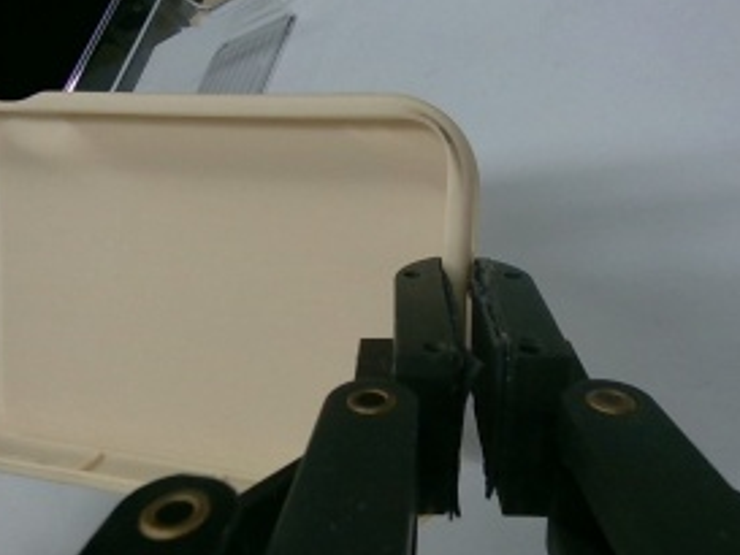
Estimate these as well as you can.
The direct distance between the spot at column 126, row 263 and the beige phone case at column 174, row 274 works out to 1.2 centimetres.
The estimated distance from the spot at column 679, row 374 to the spot at column 500, row 402 is 8.0 centimetres.
Between the spot at column 277, row 234 and the spot at column 500, row 402, the lens is nearest to the spot at column 500, row 402.
A string stretched from the spot at column 367, row 236 to the spot at column 600, row 90 would measure 10.9 centimetres.
